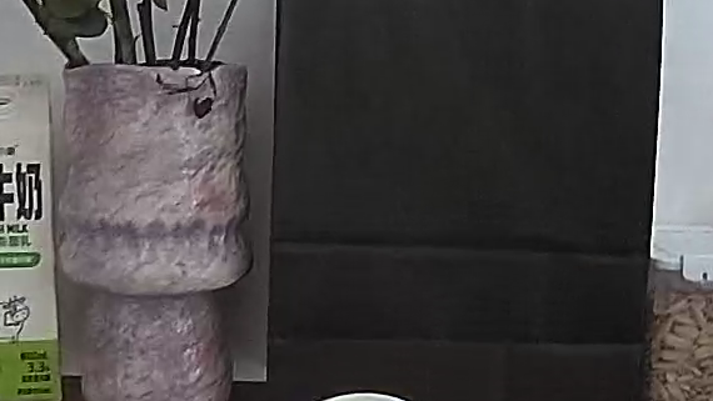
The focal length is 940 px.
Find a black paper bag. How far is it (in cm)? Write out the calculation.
Pixel: (467, 100)
Edges: (275, 116), (655, 127)
Size in pixels = √((655 - 275)² + (127 - 116)²) = 380 px
Physical size ≈ 24.9 cm
Distance = focal length × physical size / size in pixels = 940 × 24.9 / 380 = 61.6 cm
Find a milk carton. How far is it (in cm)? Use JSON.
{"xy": [0, 139], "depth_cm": 60.0}
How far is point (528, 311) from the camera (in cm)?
61.7
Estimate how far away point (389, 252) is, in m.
0.609
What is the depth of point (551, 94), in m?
0.598
